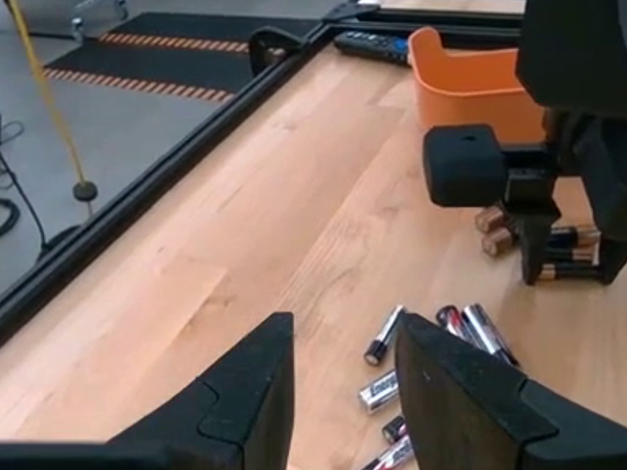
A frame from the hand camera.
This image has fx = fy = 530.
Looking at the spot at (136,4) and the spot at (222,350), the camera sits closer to the spot at (222,350).
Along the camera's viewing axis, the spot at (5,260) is 181.5 centimeters out.
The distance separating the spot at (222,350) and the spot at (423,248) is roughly 15.8 centimeters.
